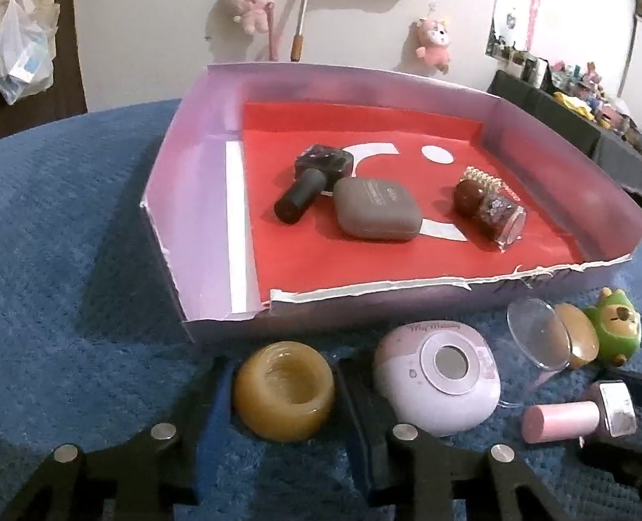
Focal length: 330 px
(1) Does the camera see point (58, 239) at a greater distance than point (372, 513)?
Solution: yes
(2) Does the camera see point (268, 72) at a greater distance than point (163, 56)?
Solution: no
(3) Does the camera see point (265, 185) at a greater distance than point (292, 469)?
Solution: yes
